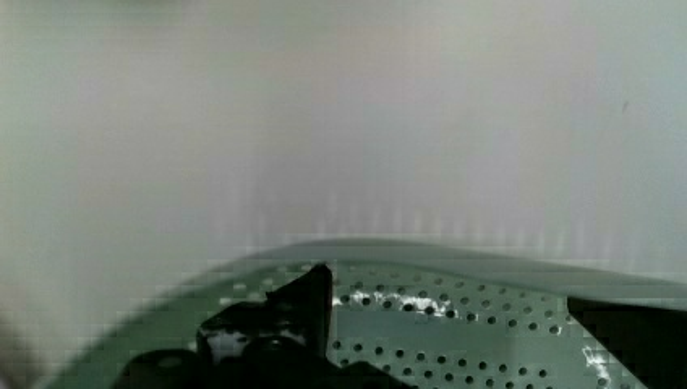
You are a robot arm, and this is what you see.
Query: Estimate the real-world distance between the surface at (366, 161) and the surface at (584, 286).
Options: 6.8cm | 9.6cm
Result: 9.6cm
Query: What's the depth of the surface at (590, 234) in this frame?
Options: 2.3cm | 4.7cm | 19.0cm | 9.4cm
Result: 19.0cm
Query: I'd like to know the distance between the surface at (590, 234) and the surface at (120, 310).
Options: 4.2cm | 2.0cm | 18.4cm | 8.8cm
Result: 18.4cm
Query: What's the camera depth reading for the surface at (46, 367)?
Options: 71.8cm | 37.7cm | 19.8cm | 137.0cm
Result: 19.8cm
